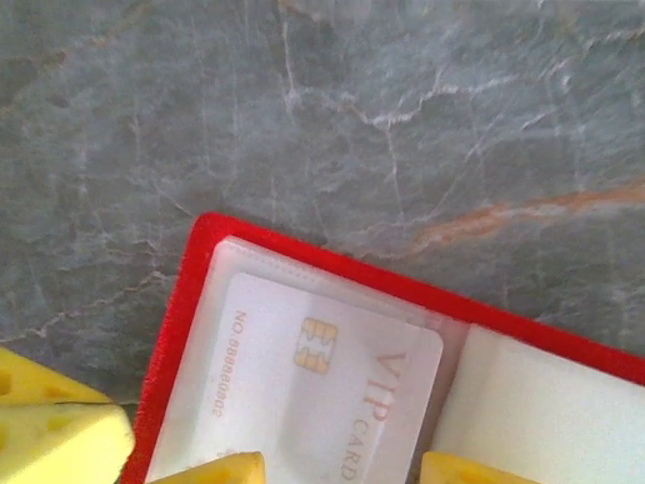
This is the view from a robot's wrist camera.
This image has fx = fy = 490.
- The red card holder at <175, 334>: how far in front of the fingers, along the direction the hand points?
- around 46 millimeters
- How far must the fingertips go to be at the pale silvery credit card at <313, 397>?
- around 21 millimeters
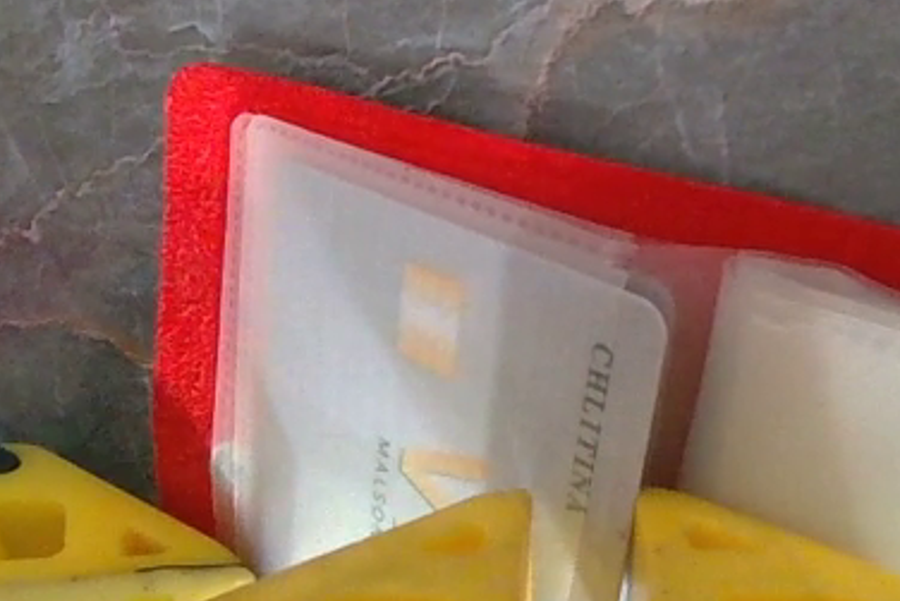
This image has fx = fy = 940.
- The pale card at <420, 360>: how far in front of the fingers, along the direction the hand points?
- around 13 millimeters
